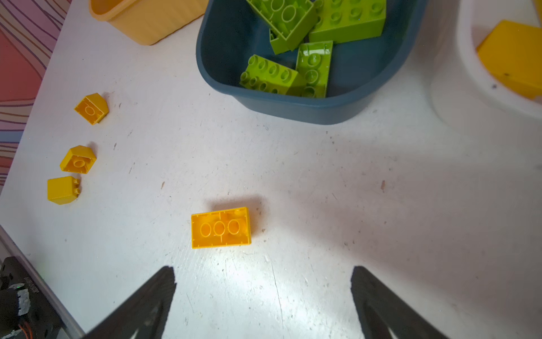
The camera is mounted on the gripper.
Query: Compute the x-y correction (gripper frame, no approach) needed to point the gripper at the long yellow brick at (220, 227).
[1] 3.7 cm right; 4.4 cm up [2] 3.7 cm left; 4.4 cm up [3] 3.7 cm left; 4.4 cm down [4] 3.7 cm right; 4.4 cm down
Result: [3] 3.7 cm left; 4.4 cm down
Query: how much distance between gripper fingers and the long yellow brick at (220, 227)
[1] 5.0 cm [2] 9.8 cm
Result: [2] 9.8 cm
